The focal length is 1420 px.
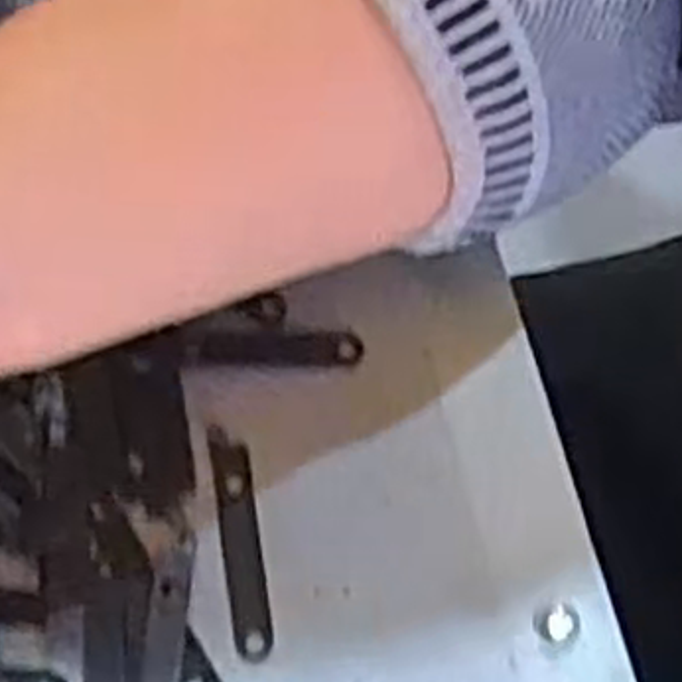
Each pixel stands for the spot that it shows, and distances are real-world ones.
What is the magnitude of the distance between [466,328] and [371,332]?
22mm

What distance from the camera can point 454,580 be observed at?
0.318 meters

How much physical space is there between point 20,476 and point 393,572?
8.9cm

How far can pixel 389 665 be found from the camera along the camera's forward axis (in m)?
0.313

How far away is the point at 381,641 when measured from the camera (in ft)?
1.032

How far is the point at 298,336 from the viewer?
339mm

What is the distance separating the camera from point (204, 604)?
318 mm

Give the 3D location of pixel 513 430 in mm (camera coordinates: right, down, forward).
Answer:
(40, 21, 326)

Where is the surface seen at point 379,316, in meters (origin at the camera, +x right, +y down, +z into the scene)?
(0.009, -0.006, 0.339)

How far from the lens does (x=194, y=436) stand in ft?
1.087

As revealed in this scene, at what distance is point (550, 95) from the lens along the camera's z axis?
302mm

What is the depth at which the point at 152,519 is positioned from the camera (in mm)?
326

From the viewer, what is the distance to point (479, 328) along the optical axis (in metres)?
0.337

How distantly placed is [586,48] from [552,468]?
9.3cm

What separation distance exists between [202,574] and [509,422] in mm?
79

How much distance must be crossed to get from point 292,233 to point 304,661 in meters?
0.095

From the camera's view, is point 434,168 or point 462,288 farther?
point 462,288

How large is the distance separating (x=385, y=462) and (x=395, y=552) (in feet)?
0.070

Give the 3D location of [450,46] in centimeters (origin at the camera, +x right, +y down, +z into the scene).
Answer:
(2.2, -5.9, 28.8)

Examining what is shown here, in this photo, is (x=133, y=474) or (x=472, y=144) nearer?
(x=472, y=144)
